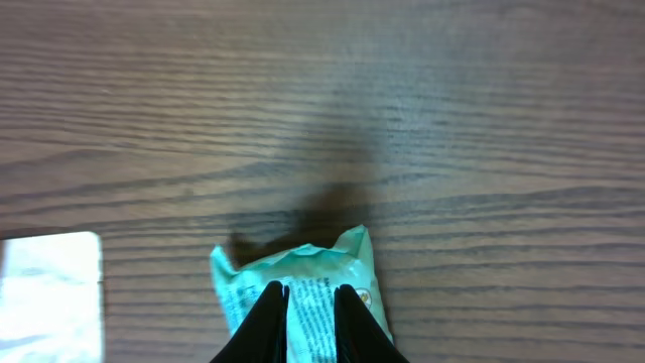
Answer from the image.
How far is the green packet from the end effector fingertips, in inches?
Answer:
Approx. 1.4 in.
